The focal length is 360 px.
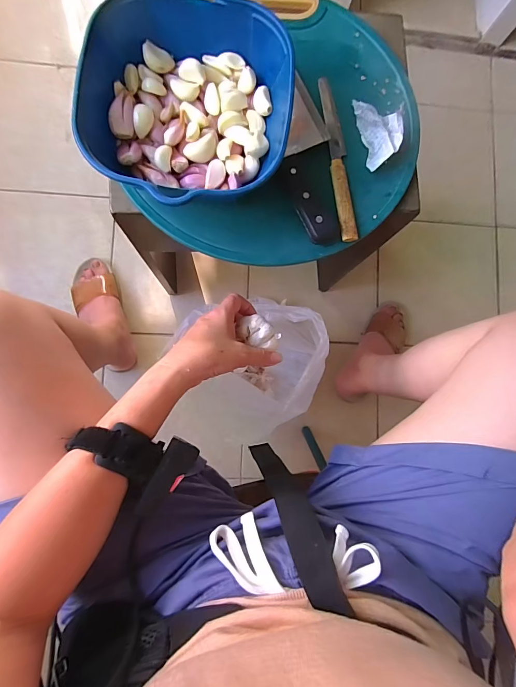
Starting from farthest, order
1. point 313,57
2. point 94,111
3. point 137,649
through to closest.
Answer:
point 313,57
point 94,111
point 137,649

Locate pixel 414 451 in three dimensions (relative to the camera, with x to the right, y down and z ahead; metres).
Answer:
(0.167, 0.115, 0.378)

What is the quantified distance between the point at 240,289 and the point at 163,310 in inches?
6.86

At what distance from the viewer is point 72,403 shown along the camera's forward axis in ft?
1.058

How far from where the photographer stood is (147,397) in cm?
29.9

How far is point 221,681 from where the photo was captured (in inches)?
7.71

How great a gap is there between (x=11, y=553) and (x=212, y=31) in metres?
0.475

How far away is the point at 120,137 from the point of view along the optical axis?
0.349 meters

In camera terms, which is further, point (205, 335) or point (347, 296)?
point (347, 296)

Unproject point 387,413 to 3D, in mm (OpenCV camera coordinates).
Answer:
(286, 153, 783)

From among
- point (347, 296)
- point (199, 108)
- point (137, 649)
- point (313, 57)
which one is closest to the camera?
point (137, 649)

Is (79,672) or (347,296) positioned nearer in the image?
(79,672)

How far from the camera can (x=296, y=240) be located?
392 millimetres

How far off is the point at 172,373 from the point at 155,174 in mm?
201

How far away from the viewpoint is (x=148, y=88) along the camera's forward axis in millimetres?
360

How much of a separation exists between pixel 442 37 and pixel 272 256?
0.930m

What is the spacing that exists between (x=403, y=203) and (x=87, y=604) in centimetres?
51.8

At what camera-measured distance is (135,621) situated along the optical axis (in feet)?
0.935

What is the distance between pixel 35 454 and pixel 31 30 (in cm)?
100.7

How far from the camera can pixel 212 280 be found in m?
0.788

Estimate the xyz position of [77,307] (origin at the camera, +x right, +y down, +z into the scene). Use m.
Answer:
(-0.369, -0.075, 0.726)

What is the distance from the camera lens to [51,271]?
0.750 m

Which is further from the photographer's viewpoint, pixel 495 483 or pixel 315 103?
pixel 315 103
